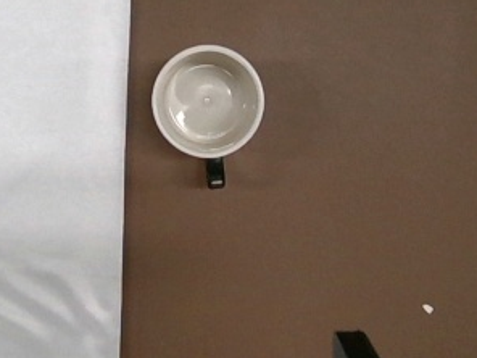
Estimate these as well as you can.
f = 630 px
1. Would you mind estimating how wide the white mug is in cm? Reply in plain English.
My estimate is 10.3 centimeters.
